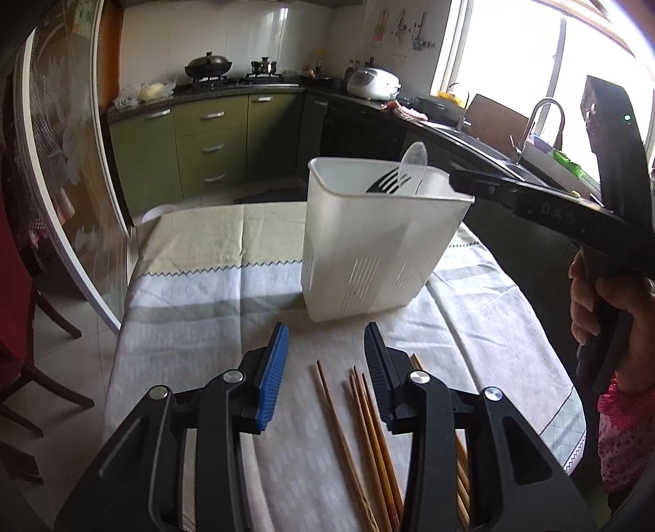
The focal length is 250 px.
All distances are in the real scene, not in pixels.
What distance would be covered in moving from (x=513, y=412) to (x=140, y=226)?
522 millimetres

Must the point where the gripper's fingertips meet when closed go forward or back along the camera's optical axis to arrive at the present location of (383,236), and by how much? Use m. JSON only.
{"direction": "forward", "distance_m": 0.061}

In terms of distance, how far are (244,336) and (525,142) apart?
1369 millimetres

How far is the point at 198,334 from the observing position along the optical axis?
0.767 feet

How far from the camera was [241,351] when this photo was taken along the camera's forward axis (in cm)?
23.1

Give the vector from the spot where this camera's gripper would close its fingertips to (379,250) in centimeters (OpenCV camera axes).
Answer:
(4.5, -4.9, 7.4)

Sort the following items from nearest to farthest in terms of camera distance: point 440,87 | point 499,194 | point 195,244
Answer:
1. point 499,194
2. point 195,244
3. point 440,87

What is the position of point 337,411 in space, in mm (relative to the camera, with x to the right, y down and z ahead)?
(11, 131, 203)

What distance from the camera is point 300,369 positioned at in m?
0.229

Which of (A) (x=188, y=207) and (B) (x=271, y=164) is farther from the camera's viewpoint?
(B) (x=271, y=164)

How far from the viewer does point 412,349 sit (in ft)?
0.849

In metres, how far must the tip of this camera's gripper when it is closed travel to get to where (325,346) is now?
0.128

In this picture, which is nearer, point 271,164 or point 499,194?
point 499,194

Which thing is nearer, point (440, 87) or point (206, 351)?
point (206, 351)

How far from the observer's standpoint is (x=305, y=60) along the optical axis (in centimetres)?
163.9

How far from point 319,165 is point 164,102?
56.34 inches

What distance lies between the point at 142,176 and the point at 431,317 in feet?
5.445

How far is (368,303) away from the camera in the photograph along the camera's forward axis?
265 mm

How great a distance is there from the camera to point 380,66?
4.540 feet

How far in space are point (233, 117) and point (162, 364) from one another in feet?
5.047

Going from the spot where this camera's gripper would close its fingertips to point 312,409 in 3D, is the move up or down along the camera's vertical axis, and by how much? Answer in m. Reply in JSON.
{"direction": "down", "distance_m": 0.093}

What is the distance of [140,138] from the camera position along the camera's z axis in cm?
100.4

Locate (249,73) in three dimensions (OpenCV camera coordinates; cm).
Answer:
(-60.2, -154.9, 148.8)

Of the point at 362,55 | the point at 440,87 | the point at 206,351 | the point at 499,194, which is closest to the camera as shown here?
the point at 499,194

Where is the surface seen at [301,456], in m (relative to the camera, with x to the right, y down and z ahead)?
(-0.021, 0.160, 0.169)

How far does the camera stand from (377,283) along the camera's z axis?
241mm

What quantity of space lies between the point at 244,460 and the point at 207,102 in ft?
5.241
